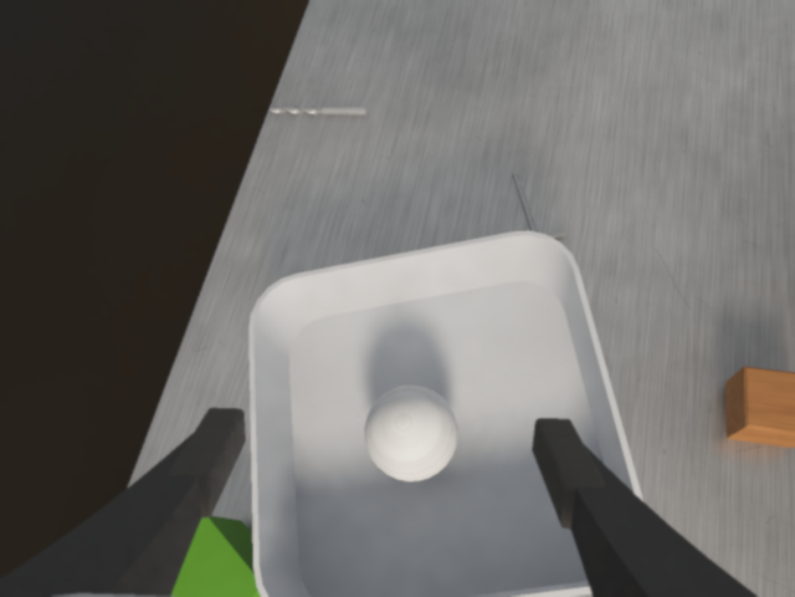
(1) Along the gripper's pointing direction, how far is the fingertip plane from point column 588, row 18? I need it in inches. Answer in JSON.
Solution: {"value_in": 11}
(2) Along the gripper's pointing direction, how far is the fingertip plane from the cube @ column 762, row 407? I need it in inches. Answer in JSON.
Solution: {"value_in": 3}
(3) Along the gripper's pointing direction, how far is the fingertip plane from the ball? I need it in inches. Answer in JSON.
Solution: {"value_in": 3}
(4) Along the gripper's pointing direction, how far is the fingertip plane from the bin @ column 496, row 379? I need it in inches. Answer in JSON.
Solution: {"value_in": 5}
(5) Along the gripper's pointing direction, how far is the fingertip plane from the drill bit? I need it in inches. Answer in JSON.
Solution: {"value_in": 10}
